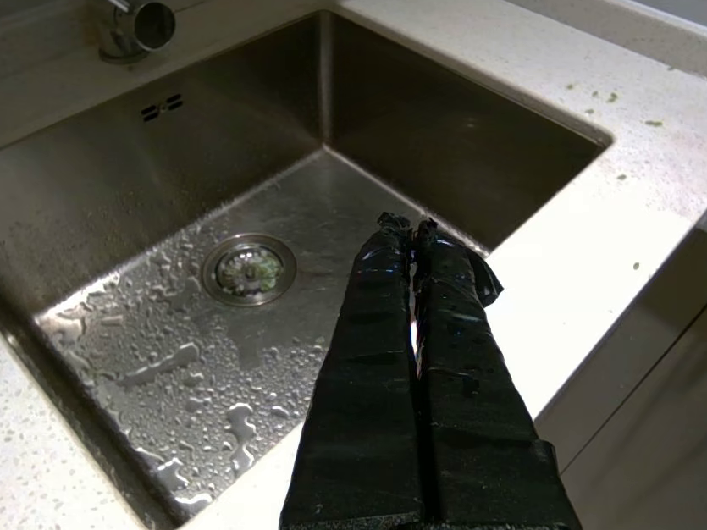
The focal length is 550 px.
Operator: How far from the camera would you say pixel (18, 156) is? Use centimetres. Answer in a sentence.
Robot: The camera sees pixel (18, 156) at a depth of 51.5cm.
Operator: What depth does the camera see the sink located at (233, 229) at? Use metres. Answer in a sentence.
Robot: From the viewpoint of this photo, the sink located at (233, 229) is 0.718m away.
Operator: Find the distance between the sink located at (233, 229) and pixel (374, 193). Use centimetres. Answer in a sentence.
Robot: Measured point to point, the sink located at (233, 229) and pixel (374, 193) are 19.9cm apart.
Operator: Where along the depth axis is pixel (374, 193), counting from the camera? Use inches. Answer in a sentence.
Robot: Pixel (374, 193) lies at roughly 30.3in from the camera.
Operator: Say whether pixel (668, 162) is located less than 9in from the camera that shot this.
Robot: No
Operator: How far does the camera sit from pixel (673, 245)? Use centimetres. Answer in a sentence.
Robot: From where the picture was taken, pixel (673, 245) is about 42.5cm away.
